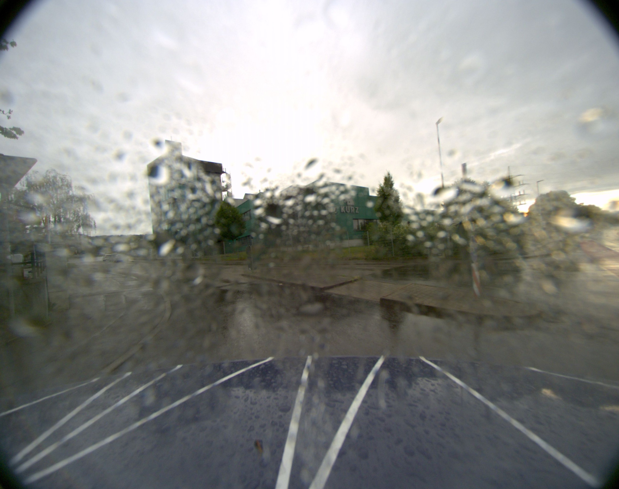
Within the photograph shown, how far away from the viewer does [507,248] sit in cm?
1873

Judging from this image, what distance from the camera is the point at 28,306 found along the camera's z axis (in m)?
4.13

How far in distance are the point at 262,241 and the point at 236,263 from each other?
12.9 metres

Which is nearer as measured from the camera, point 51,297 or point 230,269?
point 51,297

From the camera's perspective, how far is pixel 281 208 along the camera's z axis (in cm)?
2330

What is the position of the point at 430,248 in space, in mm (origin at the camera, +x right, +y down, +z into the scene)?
(9878, 126, 17912)

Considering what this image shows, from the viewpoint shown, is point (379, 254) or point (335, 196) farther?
point (335, 196)

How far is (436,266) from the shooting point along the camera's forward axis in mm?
13646

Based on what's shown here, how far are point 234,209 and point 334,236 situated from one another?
1443cm

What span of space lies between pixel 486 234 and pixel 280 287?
19.1 meters

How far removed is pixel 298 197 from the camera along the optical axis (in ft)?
96.7

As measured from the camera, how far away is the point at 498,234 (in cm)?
1800

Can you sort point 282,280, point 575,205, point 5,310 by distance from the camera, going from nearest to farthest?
1. point 5,310
2. point 282,280
3. point 575,205

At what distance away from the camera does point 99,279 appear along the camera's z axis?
40.7 ft

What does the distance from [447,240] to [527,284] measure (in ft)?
31.3

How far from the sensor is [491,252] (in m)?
18.5

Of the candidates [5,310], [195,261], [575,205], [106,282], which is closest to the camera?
[5,310]

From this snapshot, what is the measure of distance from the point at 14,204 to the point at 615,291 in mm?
54296

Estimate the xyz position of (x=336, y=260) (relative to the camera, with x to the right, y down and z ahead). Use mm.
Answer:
(2015, 1085, 17201)

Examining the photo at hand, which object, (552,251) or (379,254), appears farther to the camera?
(552,251)

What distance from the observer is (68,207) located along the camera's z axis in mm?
29880

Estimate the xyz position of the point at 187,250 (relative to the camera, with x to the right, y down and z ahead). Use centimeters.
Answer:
(-1757, 50, 3106)

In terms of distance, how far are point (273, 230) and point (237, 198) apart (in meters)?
31.6
